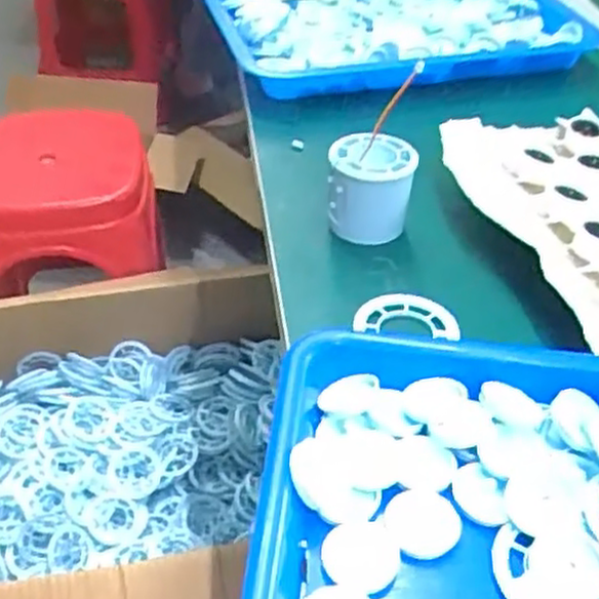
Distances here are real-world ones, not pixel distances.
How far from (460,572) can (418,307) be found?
6.65 inches

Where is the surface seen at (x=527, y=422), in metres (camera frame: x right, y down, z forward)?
(0.108, 0.058, 0.377)

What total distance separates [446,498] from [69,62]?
7.778 feet

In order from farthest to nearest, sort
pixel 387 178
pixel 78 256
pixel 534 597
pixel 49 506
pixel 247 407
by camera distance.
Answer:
pixel 78 256 > pixel 247 407 > pixel 49 506 > pixel 387 178 > pixel 534 597

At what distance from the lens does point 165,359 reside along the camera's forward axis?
1.006m

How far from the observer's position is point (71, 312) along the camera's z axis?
38.04 inches

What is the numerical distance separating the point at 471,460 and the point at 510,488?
0.021 metres

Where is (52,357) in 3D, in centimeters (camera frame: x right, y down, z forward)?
(-31.0, 7.3, 97.9)

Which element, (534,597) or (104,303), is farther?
(104,303)

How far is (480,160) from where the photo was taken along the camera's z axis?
21.14 inches

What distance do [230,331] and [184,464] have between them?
0.181 m

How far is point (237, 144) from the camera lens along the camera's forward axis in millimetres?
1862

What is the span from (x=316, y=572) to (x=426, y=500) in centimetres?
5.9

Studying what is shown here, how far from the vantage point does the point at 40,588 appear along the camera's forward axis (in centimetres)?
66.4

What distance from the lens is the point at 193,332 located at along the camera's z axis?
1017mm

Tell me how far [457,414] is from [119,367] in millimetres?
683

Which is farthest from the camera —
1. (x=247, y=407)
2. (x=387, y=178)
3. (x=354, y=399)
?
(x=247, y=407)

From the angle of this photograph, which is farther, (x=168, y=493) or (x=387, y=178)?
(x=168, y=493)

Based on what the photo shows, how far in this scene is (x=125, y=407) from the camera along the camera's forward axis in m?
0.954

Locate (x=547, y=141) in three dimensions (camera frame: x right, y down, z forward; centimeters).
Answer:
(17.7, -11.4, 57.0)

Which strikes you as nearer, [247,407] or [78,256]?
[247,407]

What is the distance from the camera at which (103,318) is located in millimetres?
979

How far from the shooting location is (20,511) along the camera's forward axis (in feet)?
2.826
